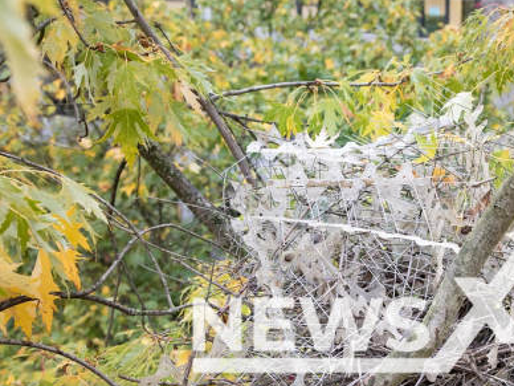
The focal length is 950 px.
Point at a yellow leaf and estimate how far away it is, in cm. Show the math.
Location: (45, 288)
Edges: (41, 251), (49, 332)
Size in the image = √((49 - 41)² + (332 - 251)²) = 81 px
Physical size ≈ 8.3 cm
Distance from the camera = focal length × physical size / size in the image = 950 × 8.3 / 81 = 97.3 cm
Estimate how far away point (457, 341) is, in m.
0.983
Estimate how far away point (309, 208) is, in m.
1.144
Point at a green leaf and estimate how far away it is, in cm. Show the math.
Location: (129, 131)
Edges: (122, 109), (134, 162)
Size in the image = √((134 - 122)² + (162 - 109)²) = 54 px
Physical size ≈ 6.9 cm
Distance from the camera = focal length × physical size / size in the image = 950 × 6.9 / 54 = 121.4 cm
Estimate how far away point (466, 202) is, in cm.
112.4
